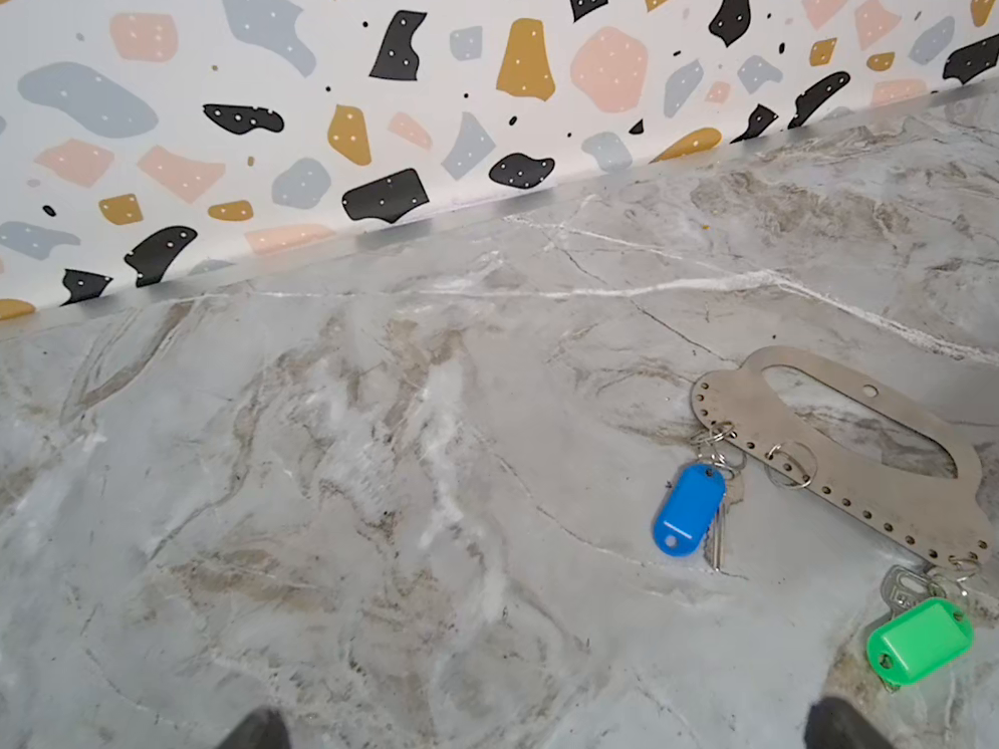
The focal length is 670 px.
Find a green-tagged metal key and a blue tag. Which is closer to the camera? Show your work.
Green-tagged metal key: at (926, 635), depth ≈ 27.8 cm
Blue tag: at (685, 521), depth ≈ 31.7 cm
Comparison: 27.8 < 31.7
Answer: green-tagged metal key
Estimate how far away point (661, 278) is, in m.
0.424
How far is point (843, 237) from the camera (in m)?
0.442
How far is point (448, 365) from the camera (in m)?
0.385
